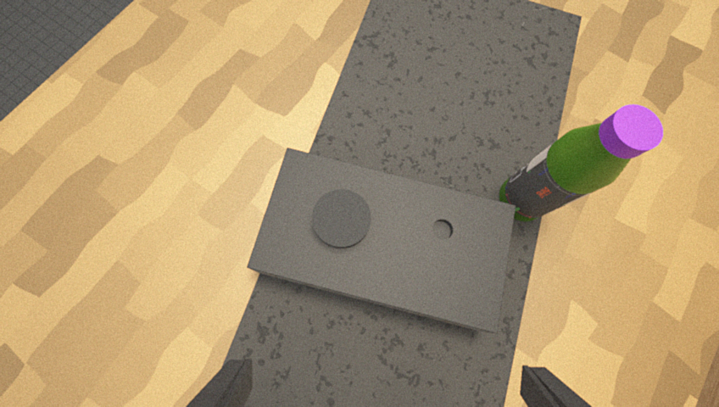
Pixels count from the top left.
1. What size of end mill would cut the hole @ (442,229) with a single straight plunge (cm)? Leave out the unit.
1.8
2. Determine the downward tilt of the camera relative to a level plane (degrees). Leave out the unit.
74
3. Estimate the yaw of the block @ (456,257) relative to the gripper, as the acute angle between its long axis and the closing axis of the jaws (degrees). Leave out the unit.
13
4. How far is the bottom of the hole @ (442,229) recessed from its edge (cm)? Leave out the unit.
0.8
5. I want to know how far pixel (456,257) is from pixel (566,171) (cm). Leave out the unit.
10.3
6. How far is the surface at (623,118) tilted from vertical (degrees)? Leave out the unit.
90
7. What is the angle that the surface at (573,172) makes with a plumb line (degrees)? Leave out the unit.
19
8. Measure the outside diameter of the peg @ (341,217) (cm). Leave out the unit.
4.8
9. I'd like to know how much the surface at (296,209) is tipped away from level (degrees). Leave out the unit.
0
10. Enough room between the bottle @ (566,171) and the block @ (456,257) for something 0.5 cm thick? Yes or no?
yes
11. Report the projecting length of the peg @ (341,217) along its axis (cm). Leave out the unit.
0.9
